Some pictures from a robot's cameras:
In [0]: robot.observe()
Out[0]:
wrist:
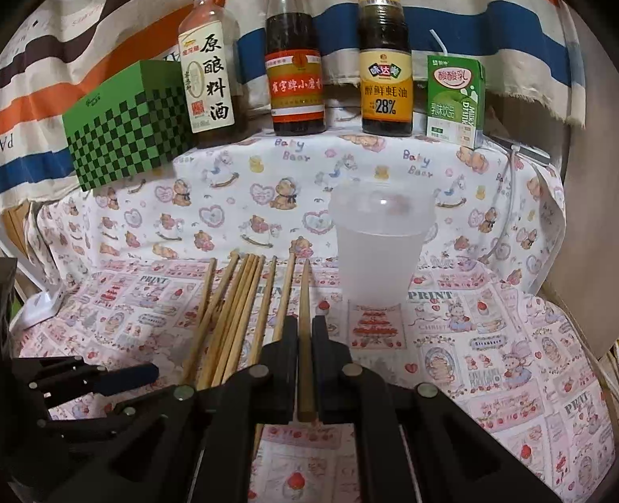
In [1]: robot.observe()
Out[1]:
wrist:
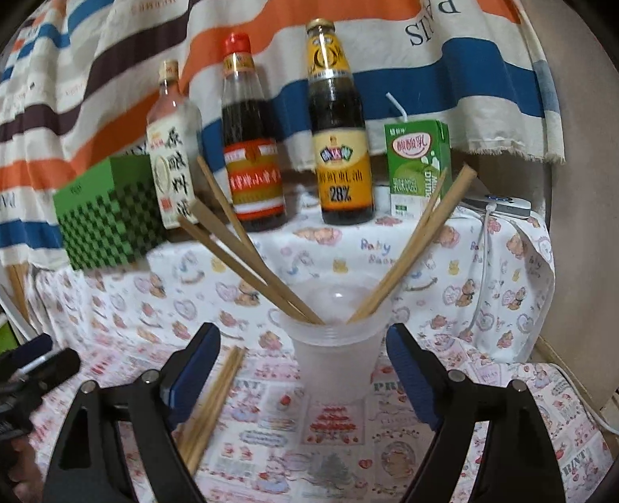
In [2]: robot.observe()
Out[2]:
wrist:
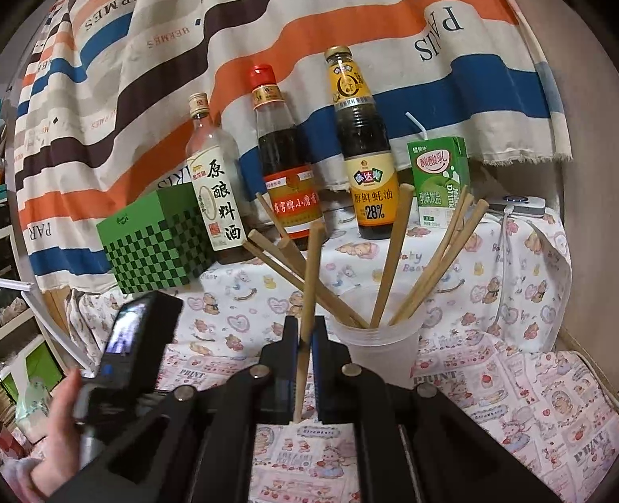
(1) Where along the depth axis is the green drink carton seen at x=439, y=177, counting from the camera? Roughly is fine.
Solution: 25 cm
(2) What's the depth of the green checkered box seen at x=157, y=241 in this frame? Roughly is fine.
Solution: 28 cm
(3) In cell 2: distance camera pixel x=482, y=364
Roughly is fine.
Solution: 21 cm
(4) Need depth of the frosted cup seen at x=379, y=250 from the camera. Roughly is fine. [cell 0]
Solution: 19 cm
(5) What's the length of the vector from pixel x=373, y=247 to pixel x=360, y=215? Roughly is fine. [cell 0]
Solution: 3 cm
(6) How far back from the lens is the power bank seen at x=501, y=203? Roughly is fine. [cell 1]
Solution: 23 cm
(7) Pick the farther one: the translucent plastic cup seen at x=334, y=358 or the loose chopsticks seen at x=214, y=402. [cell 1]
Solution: the loose chopsticks
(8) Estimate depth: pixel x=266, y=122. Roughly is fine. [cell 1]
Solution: 25 cm
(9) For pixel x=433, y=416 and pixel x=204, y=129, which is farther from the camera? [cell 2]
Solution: pixel x=204, y=129
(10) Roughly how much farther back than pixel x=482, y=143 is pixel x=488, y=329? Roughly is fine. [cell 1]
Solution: 7 cm
